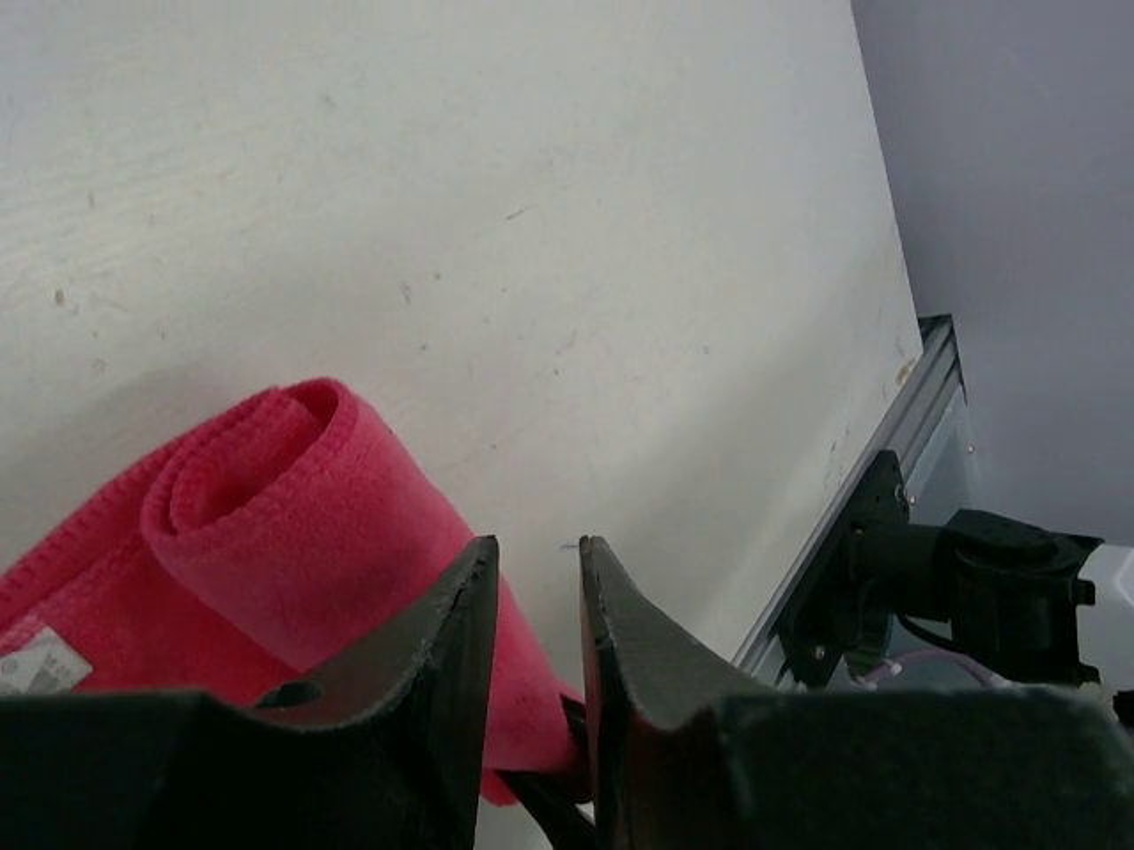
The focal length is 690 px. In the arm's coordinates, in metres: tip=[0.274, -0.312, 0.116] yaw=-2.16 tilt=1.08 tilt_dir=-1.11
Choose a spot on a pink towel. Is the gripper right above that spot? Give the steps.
Pink towel: at (286, 526)
Going straight down, the gripper lands at: (439, 529)
Error right in the image ≈ -0.040 m
Error up in the image ≈ 0.003 m
Image right, in the arm's axes = (cos(yaw), sin(yaw)) = (cos(-2.16), sin(-2.16)) = (-0.556, -0.831)
Image up, in the arm's axes = (-sin(yaw), cos(yaw)) = (0.831, -0.556)
Move = error right × image right + error up × image up = -0.040 × (-0.556, -0.831) + 0.003 × (0.831, -0.556) = (0.025, 0.032) m
Goal = tip + move = (0.274, -0.312) + (0.025, 0.032) = (0.299, -0.280) m
Length of the move = √(0.025² + 0.032²) = 0.041 m
Lined up (within 0.02 m)? 0.041 ≥ 0.02, so no
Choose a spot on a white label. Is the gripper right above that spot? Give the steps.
White label: at (41, 668)
Going straight down, the gripper lands at: (439, 529)
Error right in the image ≈ -0.075 m
Error up in the image ≈ -0.033 m
Image right, in the arm's axes = (cos(yaw), sin(yaw)) = (cos(-2.16), sin(-2.16)) = (-0.556, -0.831)
Image up, in the arm's axes = (-sin(yaw), cos(yaw)) = (0.831, -0.556)
Move = error right × image right + error up × image up = -0.075 × (-0.556, -0.831) + (-0.033) × (0.831, -0.556) = (0.014, 0.081) m
Goal = tip + move = (0.274, -0.312) + (0.014, 0.081) = (0.288, -0.231) m
Length of the move = √(0.014² + 0.081²) = 0.082 m
Lined up (within 0.02 m)? 0.082 ≥ 0.02, so no
